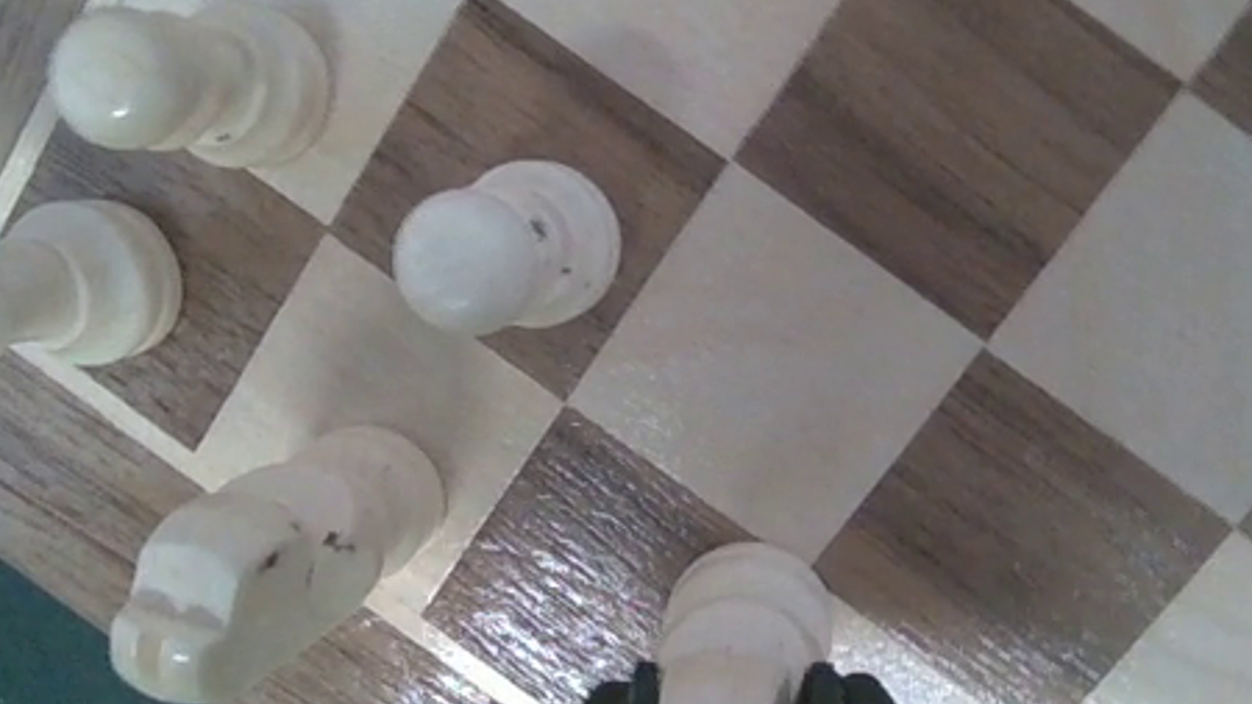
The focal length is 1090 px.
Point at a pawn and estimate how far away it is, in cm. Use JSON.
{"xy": [229, 84], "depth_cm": 9.5}
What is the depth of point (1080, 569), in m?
0.11
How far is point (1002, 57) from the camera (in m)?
0.10
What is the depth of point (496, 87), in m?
0.11
